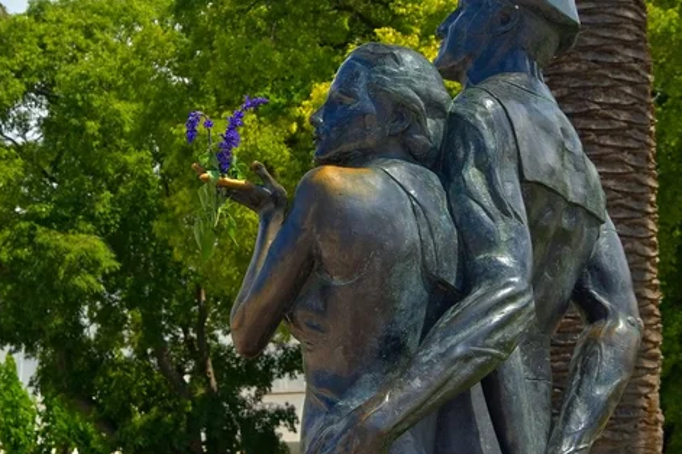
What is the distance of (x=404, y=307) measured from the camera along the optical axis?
12.6 feet

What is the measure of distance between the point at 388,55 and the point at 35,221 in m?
25.2

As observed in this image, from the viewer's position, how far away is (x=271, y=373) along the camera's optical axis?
29.8 metres

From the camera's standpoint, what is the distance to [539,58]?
4.29 m

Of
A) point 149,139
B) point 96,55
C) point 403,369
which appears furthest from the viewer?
point 96,55

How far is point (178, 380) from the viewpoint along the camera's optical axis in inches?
1178

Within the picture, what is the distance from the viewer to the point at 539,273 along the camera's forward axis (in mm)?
4144

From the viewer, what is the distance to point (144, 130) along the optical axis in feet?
81.2

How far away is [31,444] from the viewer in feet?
127

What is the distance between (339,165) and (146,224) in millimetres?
25375

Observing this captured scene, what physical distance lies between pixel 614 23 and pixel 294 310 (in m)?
5.88

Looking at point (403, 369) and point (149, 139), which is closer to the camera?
point (403, 369)

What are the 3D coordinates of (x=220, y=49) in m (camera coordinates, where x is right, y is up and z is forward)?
(-1.65, 2.43, 21.98)

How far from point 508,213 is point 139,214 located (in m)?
25.5

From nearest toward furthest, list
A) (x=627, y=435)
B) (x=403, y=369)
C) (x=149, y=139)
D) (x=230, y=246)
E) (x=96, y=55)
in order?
(x=403, y=369)
(x=627, y=435)
(x=230, y=246)
(x=149, y=139)
(x=96, y=55)

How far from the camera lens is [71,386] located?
29.7m

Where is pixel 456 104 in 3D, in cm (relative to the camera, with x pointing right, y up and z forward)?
(29, 31, 404)

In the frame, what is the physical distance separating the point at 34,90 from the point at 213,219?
28.2m

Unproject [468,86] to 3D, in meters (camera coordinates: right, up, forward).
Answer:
(0.34, 0.37, 4.25)

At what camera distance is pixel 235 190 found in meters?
4.26

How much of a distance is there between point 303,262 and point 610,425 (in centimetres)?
540
